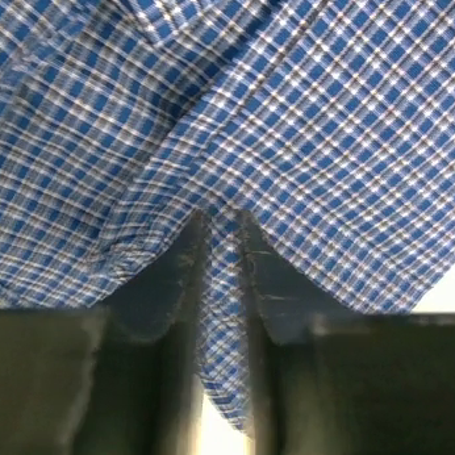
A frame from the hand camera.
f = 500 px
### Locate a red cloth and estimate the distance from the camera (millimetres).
I can't tell, because I don't see any red cloth.

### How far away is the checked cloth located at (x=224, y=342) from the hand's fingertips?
roughly 66 mm

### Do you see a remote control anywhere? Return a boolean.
false

